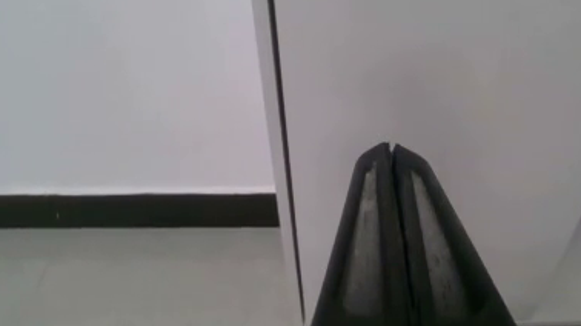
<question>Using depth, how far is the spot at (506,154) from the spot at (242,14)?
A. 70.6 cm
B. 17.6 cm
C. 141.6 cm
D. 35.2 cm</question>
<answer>D</answer>
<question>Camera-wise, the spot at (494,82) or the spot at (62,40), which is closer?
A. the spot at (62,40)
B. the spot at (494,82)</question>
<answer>B</answer>
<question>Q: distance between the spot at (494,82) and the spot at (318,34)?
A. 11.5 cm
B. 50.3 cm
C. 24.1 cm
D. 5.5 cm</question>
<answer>A</answer>
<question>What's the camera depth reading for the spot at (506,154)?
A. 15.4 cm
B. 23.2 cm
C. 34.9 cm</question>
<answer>C</answer>
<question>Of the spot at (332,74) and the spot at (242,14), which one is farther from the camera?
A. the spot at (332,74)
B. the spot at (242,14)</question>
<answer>B</answer>
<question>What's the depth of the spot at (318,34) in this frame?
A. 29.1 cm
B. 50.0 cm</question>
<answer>A</answer>
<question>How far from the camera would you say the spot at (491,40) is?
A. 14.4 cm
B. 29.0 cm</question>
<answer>B</answer>
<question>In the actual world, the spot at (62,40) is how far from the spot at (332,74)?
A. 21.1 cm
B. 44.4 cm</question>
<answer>B</answer>
